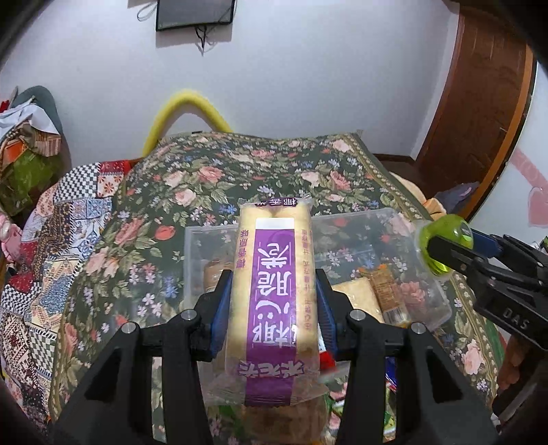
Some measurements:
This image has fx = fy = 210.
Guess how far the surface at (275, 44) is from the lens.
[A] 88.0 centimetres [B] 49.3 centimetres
[A] 88.0 centimetres
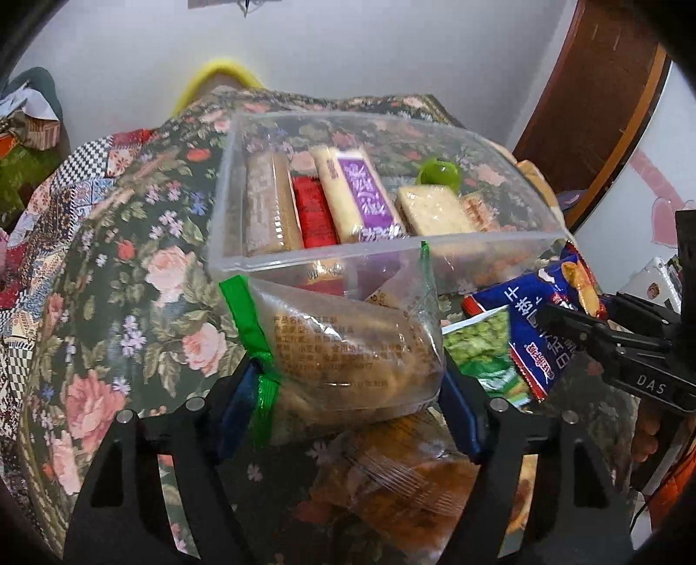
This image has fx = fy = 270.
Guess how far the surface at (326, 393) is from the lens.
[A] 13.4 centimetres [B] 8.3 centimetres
[B] 8.3 centimetres
